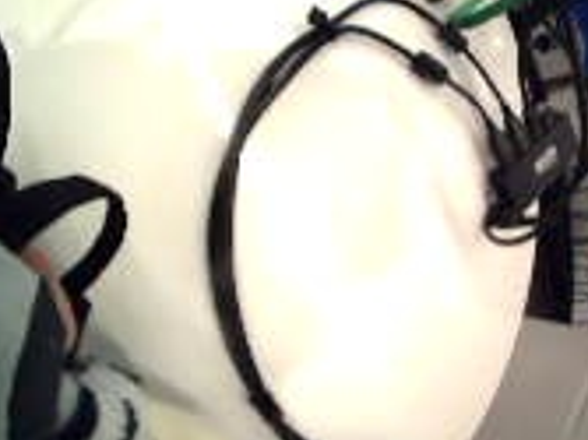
Question: For my depth test, please say which of pixel column 364, row 8 and pixel column 533, row 167 is the farther object.
[A] pixel column 533, row 167
[B] pixel column 364, row 8
Answer: [A]

Question: please estimate depth for pixel column 230, row 293
[A] 18.2 centimetres
[B] 12.3 centimetres
[C] 8.3 centimetres
Answer: [C]

Question: So how far away from us is pixel column 251, row 388 in this picture?
[A] 18.6 centimetres
[B] 8.8 centimetres
Answer: [B]

Question: Pixel column 251, row 385 from pixel column 364, row 8, distance?
[A] 27.3 centimetres
[B] 16.6 centimetres
Answer: [B]

Question: What's the distance to pixel column 551, row 167 from the camera position?
[A] 49.4 centimetres
[B] 13.4 centimetres
[C] 25.7 centimetres
[D] 94.8 centimetres
Answer: [B]

Question: How far away does pixel column 205, row 255 sit from the point where this was shot?
[A] 2.1 centimetres
[B] 16.1 centimetres
[C] 8.2 centimetres
[D] 4.2 centimetres
Answer: [C]

Question: What's the distance from my viewpoint to pixel column 251, row 385?
[A] 8.7 centimetres
[B] 4.2 centimetres
Answer: [A]

